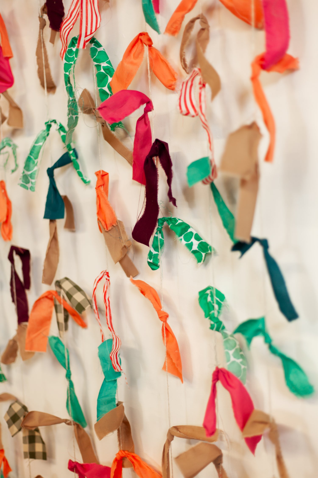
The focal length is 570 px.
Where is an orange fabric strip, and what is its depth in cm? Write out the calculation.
Pixel: (262, 98)
Edge pixels: (263, 53), (265, 160)
Apparent size = sqrt((265 - 263)**2 + (160 - 53)**2) = 107 px
Actual size ~ 11.4 cm
Distance from the camera = focal length * actual size / apparent size = 570 * 11.4 / 107 = 60.7 cm
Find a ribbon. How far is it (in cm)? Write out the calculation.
Pixel: (246, 174)
Edge pixels: (242, 126), (246, 242)
Apparent size = sqrt((246 - 242)**2 + (242 - 126)**2) = 116 px
Actual size ~ 12.3 cm
Distance from the camera = focal length * actual size / apparent size = 570 * 12.3 / 116 = 60.4 cm
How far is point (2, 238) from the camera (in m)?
0.908
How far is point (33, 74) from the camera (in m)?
0.836
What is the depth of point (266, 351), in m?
0.659
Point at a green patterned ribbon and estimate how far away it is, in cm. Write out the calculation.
Pixel: (100, 77)
Edge pixels: (68, 143), (93, 37)
Apparent size = sqrt((93 - 68)**2 + (143 - 37)**2) = 109 px
Actual size ~ 14.1 cm
Distance from the camera = focal length * actual size / apparent size = 570 * 14.1 / 109 = 73.7 cm
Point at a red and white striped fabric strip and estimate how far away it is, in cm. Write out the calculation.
Pixel: (197, 110)
Edge pixels: (193, 69), (213, 180)
Apparent size = sqrt((213 - 193)**2 + (180 - 69)**2) = 113 px
Actual size ~ 12.9 cm
Distance from the camera = focal length * actual size / apparent size = 570 * 12.9 / 113 = 65.1 cm
